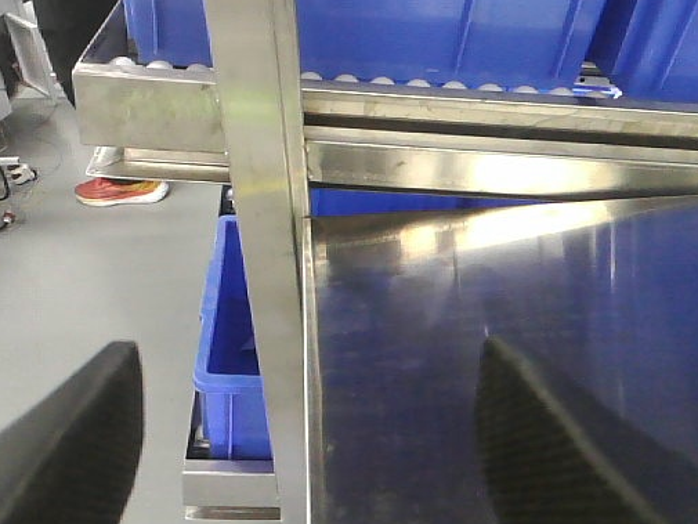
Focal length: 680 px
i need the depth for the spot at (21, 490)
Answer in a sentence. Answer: In this image, the depth of the spot at (21, 490) is roughly 0.074 metres.
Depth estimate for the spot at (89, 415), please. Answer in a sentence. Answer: The estimated depth of the spot at (89, 415) from the camera is 0.091 metres.
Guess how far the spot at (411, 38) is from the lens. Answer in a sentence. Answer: In camera coordinates, the spot at (411, 38) has a depth of 0.649 metres.
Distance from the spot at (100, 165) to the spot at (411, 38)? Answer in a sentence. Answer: Measured point to point, the spot at (411, 38) and the spot at (100, 165) are 0.316 metres apart.
